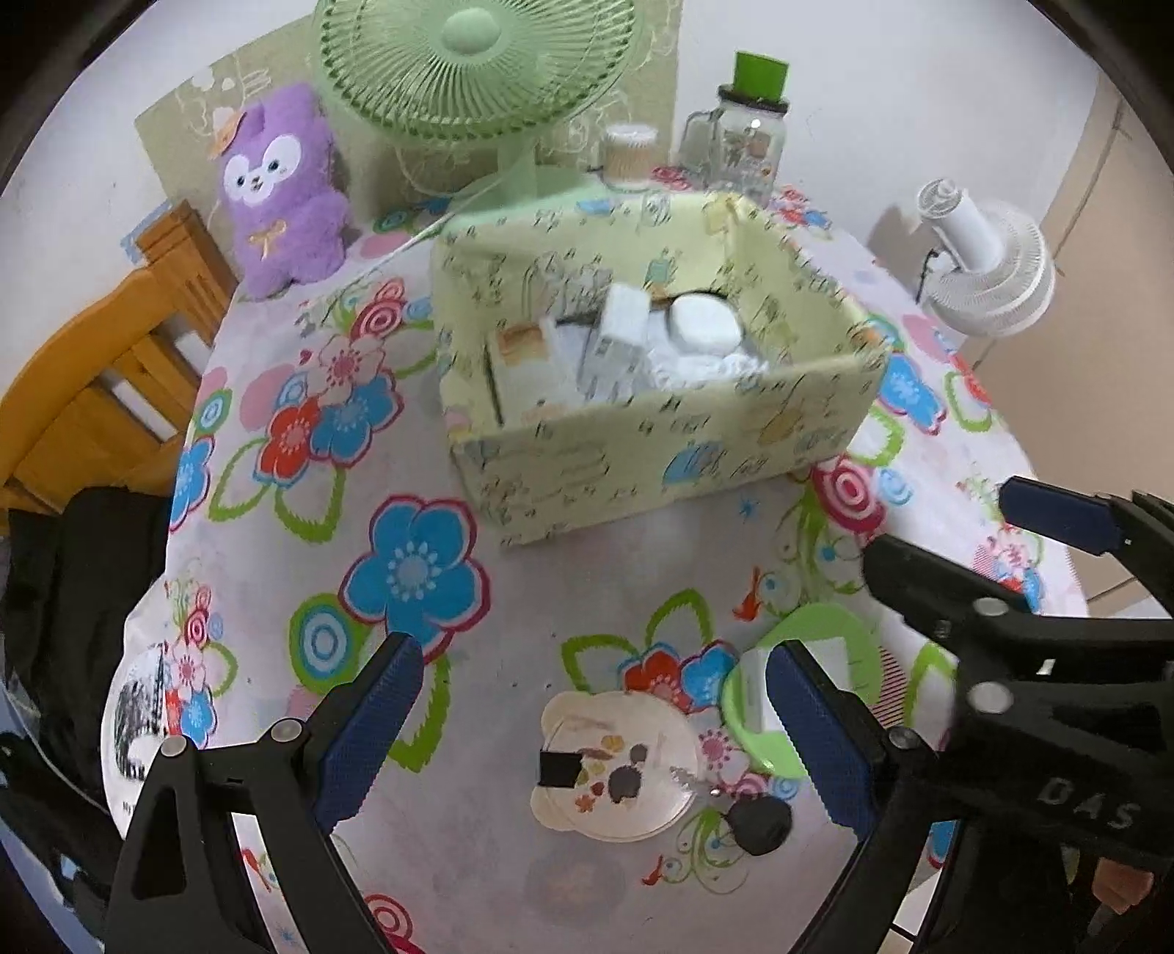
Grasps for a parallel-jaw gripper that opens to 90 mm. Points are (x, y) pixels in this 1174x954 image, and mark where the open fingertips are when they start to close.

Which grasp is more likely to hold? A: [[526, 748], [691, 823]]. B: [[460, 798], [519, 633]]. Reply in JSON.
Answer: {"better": "A", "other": "misses"}

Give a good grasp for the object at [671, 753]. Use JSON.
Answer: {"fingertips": [[614, 851], [651, 682]]}

